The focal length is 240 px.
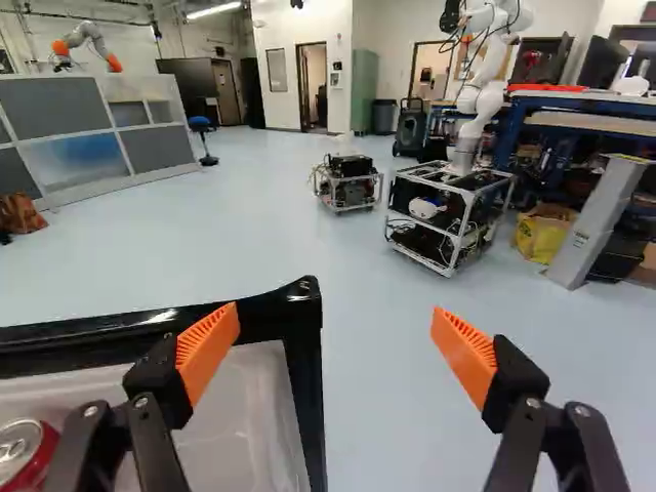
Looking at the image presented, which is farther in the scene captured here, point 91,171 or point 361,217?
point 91,171

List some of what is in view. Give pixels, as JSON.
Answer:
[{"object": "red can", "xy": [21, 451]}]

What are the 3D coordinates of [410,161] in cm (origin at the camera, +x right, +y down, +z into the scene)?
(130.2, -168.5, 439.4)

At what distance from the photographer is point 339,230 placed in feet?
6.85

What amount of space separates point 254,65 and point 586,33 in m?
8.44

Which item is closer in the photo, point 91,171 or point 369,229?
point 369,229

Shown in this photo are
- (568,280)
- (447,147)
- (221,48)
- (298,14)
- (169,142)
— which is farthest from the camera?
(221,48)

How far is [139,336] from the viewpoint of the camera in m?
0.17

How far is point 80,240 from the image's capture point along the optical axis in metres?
1.92

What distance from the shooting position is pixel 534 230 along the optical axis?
5.424ft

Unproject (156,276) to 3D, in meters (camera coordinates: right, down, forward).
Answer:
(-1.149, 0.133, 1.540)

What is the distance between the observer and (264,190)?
2965 millimetres

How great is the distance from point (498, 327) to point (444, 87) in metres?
6.99

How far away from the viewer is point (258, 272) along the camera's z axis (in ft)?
5.19

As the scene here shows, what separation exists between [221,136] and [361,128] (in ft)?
12.90

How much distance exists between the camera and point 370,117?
23.620 ft

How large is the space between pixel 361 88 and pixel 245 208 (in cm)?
586.3

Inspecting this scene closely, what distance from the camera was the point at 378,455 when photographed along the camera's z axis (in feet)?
2.54
